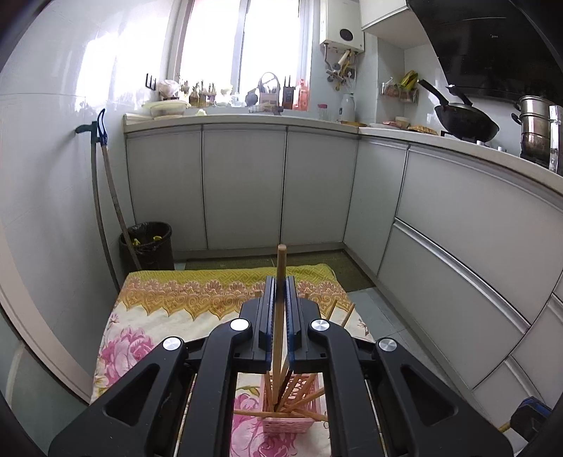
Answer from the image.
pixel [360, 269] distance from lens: 1199mm.
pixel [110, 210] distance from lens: 708mm.
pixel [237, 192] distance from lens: 1044mm.
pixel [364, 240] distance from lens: 1105mm.
